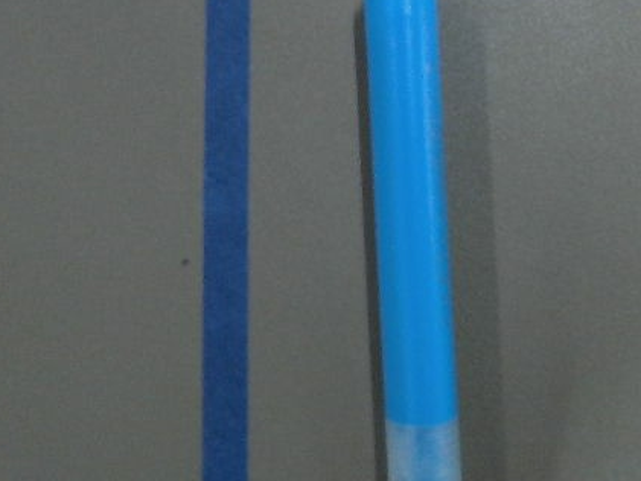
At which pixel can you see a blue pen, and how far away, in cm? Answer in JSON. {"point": [408, 276], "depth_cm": 14.4}
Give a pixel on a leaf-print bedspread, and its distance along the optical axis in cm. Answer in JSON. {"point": null, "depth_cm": null}
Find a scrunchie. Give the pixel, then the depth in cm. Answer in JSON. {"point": null, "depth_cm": null}
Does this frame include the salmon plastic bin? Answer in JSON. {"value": false}
